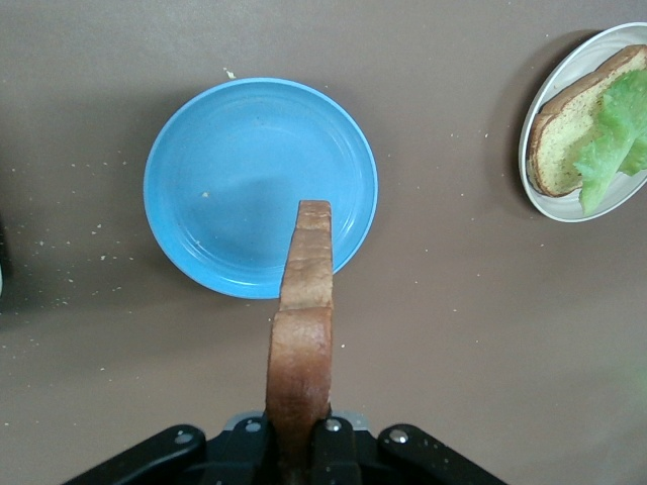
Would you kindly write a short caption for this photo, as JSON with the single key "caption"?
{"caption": "A gripper holds a slice of bread near a blue plate, with lettuce on bread on a white plate nearby."}
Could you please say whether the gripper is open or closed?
Closed on a slice of bread.
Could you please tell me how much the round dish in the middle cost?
Can't tell from the photo.
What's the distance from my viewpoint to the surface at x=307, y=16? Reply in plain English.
From where the picture was taken, the surface at x=307, y=16 is about 30.5 centimeters away.
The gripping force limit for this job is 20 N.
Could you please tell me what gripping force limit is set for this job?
20 N
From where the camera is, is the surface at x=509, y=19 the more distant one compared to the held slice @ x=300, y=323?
yes
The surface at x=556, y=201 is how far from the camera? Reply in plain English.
Relative to the camera, the surface at x=556, y=201 sits at a depth of 43.7 centimeters.
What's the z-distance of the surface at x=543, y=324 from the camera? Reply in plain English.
The camera sees the surface at x=543, y=324 at a depth of 54.4 centimeters.
